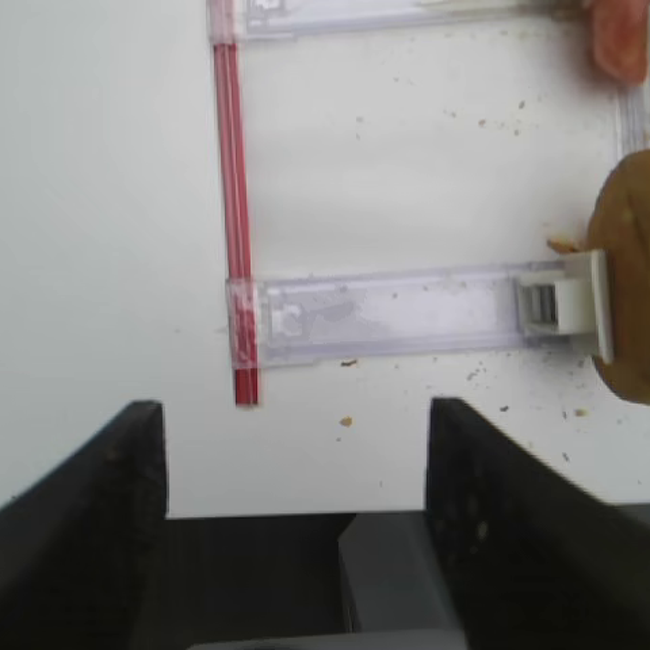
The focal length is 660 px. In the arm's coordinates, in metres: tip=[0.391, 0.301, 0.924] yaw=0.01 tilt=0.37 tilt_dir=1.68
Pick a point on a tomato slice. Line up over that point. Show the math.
Tomato slice: pixel (620, 20)
Going straight down, the gripper lands at: (305, 356)
Offset right in the picture ~ 0.113 m
Offset up in the picture ~ 0.124 m
Picture right, in the arm's axes = (cos(yaw), sin(yaw)) = (cos(0.01), sin(0.01)) = (1.000, 0.010)
Picture up, in the arm's axes = (-sin(yaw), cos(yaw)) = (-0.010, 1.000)
Move = offset right * picture right + offset up * picture up = 0.113 * (1.000, 0.010) + 0.124 * (-0.010, 1.000) = (0.112, 0.125) m
Target = tip + move = (0.391, 0.301) + (0.112, 0.125) = (0.503, 0.426) m
Length of the move = sqrt(0.112**2 + 0.125**2) = 0.168 m
Lined up before the move (within 0.02 m)? 0.168 >= 0.02, so no
